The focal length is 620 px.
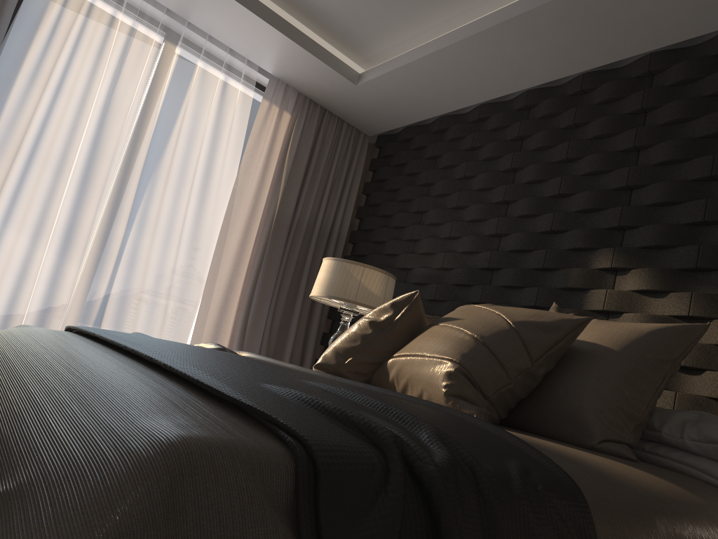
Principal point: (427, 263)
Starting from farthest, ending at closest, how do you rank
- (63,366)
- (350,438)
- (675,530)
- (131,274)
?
(131,274) → (675,530) → (63,366) → (350,438)

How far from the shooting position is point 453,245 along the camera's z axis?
3.77 m

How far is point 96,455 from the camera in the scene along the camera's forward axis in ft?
2.21

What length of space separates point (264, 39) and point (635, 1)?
7.36 feet

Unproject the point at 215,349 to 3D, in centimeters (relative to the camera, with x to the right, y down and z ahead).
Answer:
(-69, 28, 202)

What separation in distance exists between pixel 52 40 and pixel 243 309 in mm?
1871

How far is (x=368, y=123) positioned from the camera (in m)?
4.71

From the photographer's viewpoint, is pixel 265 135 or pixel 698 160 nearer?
pixel 698 160

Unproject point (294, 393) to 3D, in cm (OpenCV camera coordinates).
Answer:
(-21, 21, 97)

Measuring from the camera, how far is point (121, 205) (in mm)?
3600

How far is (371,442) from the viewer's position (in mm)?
853

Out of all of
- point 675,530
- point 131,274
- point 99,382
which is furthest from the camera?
point 131,274

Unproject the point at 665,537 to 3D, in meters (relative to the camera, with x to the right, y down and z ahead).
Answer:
(0.47, 0.54, 1.21)

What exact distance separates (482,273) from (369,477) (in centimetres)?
273

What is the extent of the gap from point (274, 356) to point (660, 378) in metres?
3.10

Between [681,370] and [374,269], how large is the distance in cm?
162

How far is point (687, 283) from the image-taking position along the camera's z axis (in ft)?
8.25

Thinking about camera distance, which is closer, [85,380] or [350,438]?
[350,438]

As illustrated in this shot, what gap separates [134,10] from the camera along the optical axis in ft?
12.1

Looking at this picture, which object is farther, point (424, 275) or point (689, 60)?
point (424, 275)

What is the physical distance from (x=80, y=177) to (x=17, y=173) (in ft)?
1.01

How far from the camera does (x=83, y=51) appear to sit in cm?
343

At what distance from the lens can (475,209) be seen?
364 cm
